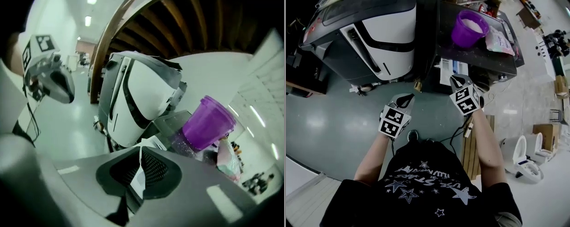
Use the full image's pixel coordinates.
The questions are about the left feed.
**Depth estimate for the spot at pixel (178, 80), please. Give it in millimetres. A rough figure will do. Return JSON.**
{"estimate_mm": 474}

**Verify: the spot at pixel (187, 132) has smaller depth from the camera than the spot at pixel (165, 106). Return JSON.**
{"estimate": true}

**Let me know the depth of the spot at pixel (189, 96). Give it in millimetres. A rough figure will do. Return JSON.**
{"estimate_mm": 1283}

